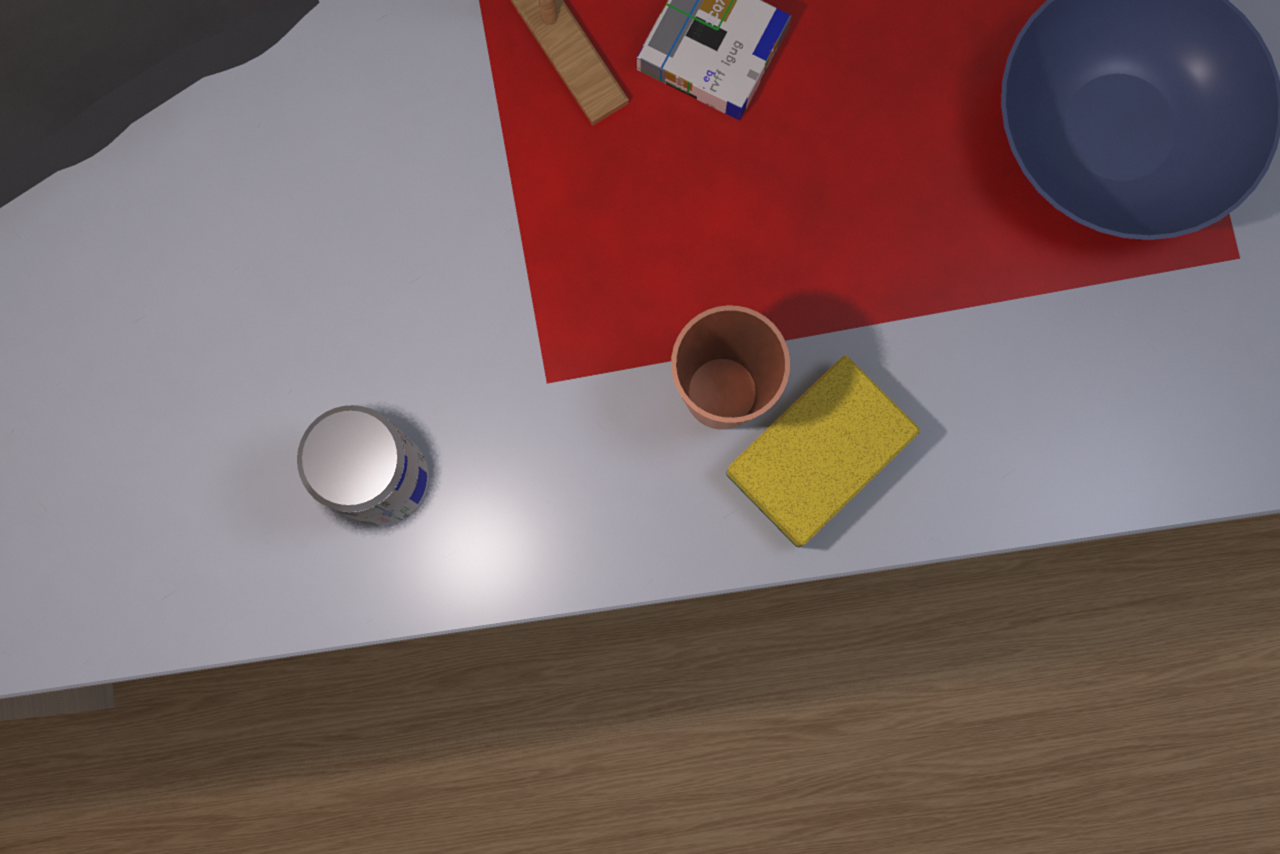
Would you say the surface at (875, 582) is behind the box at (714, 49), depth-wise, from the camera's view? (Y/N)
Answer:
Y
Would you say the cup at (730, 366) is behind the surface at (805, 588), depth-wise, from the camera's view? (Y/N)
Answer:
N
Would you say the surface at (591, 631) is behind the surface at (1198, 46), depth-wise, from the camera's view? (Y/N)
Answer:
Y
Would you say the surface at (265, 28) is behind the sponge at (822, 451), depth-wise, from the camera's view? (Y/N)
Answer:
N
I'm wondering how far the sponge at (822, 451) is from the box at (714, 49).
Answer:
290 millimeters
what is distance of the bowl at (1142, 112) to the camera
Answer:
1153 millimeters
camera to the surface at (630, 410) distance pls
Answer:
1130 millimeters
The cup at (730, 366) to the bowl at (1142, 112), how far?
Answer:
342 millimeters
